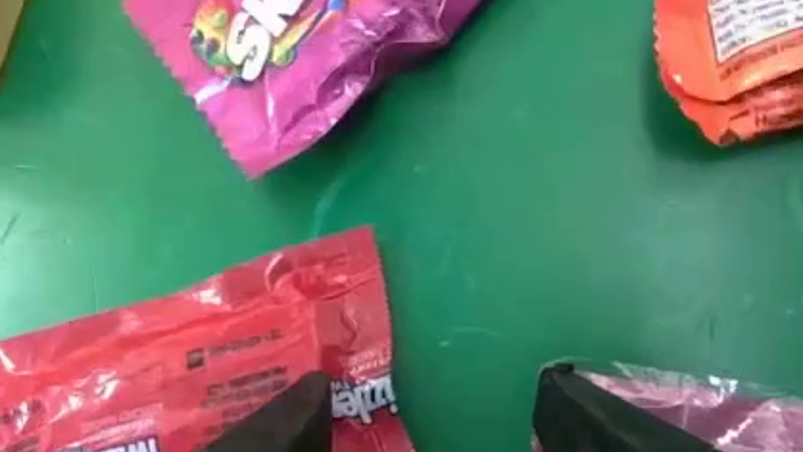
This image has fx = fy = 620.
Prompt: Splitting the photo into two halves along a vertical line through the gripper, is the red packet at (89, 401) found in the left or right part?
Response: left

Prompt: Counting the magenta packet at (281, 20) and the red packet at (89, 401), how many lie further left in the image than the red packet at (89, 401): none or one?
Response: none

